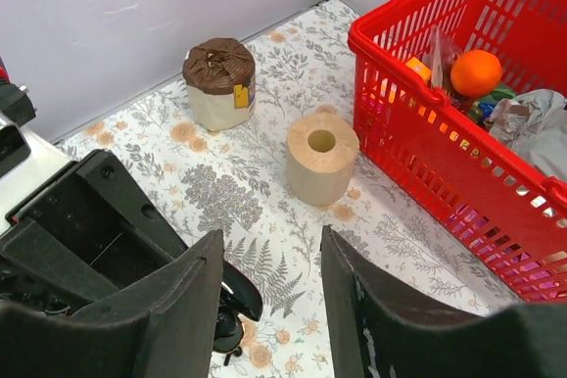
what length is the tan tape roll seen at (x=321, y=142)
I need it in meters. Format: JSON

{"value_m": 0.146}

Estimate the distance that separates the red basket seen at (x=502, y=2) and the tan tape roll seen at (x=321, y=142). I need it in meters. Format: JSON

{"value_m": 0.366}

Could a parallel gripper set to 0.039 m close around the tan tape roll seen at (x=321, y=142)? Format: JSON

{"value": false}

